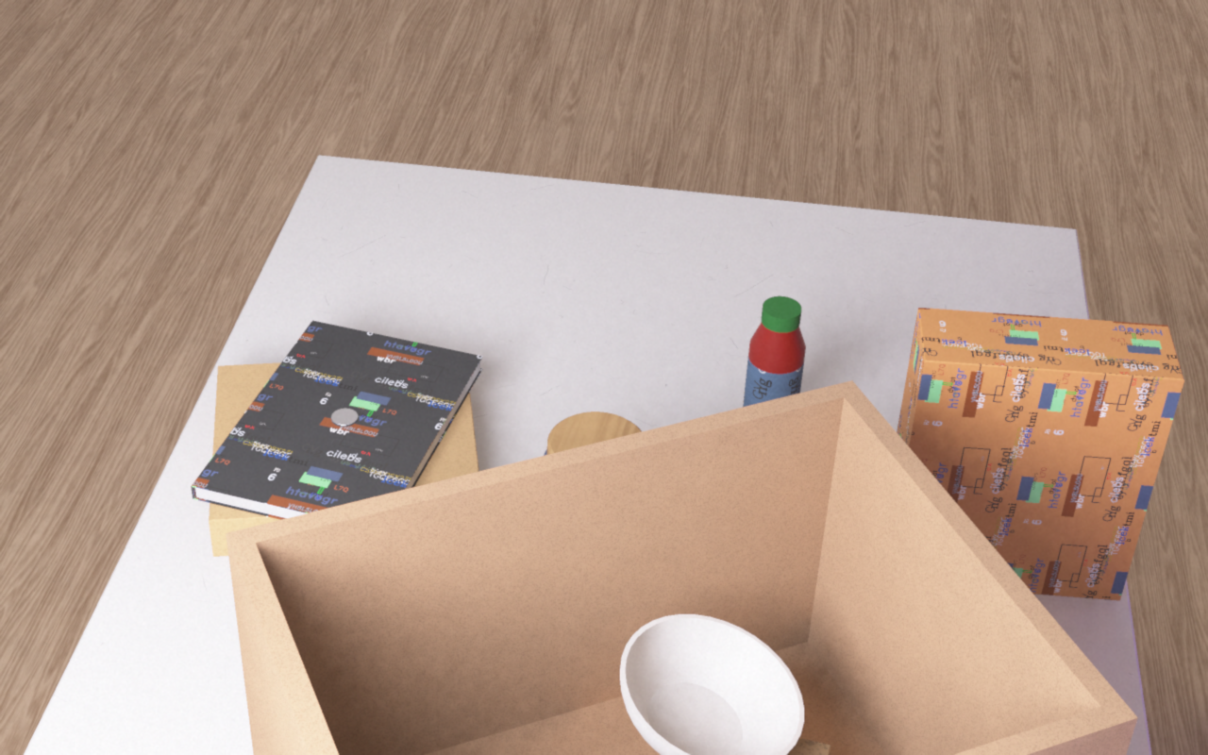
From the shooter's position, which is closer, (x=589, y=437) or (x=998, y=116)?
(x=589, y=437)

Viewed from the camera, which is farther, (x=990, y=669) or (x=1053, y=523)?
(x=1053, y=523)

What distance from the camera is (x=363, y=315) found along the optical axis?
5.116ft

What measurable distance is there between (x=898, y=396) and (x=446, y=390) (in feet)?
1.230

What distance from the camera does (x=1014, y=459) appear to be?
1243 millimetres

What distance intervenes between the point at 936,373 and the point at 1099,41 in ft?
7.794

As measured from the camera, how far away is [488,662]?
114.9 centimetres

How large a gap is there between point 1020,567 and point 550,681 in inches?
14.10

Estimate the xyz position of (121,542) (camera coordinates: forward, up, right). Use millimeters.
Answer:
(2235, -202, -592)

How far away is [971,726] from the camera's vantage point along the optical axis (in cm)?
107.4

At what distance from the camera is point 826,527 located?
47.30 inches

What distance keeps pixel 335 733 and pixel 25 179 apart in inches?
77.71

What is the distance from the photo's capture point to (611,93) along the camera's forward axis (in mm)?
3165

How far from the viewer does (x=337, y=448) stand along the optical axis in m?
1.344

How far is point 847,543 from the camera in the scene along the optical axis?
1.178m

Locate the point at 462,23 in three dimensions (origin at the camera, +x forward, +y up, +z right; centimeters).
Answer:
(335.6, 65.2, -26.0)

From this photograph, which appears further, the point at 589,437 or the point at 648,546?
the point at 589,437

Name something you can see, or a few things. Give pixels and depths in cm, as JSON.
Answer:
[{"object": "bottle", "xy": [776, 353], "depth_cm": 139.2}, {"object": "bowl", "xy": [709, 689], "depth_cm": 113.5}]
